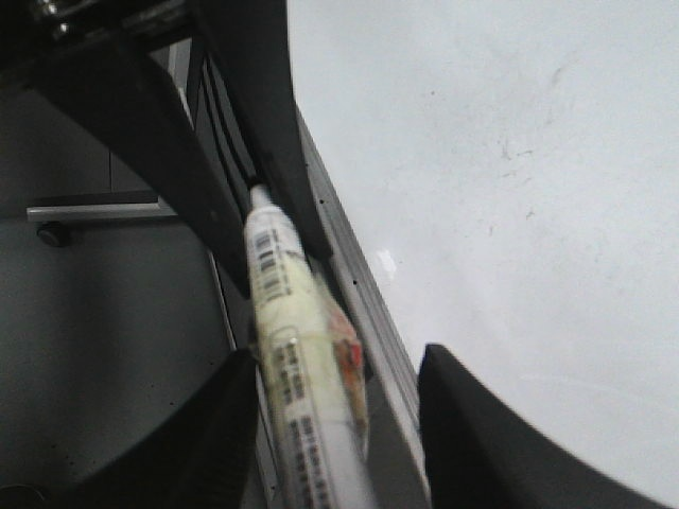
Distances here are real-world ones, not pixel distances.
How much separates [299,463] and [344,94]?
0.989 feet

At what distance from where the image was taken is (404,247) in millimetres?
291

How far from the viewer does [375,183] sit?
31.5 cm

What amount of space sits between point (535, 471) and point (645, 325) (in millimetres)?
192

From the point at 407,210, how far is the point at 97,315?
102.5cm

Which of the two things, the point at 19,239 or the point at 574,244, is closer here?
the point at 574,244

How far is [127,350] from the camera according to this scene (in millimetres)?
1106

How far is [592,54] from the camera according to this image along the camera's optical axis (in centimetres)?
28.9

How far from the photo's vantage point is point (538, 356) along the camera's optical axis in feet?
0.791

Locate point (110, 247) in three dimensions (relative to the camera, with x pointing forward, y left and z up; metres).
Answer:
(1.234, 0.550, -0.010)

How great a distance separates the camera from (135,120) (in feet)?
0.378

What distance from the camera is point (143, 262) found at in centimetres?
123.8

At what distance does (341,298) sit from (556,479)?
0.757 feet

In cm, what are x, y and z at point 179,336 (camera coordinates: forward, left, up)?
(115.4, 36.3, -20.6)

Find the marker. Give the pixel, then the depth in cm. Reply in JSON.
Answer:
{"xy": [292, 351], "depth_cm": 9.4}

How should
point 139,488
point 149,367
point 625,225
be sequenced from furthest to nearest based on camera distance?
point 149,367 > point 625,225 > point 139,488

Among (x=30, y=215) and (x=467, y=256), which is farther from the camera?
(x=30, y=215)

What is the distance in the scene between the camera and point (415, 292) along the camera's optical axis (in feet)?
0.912
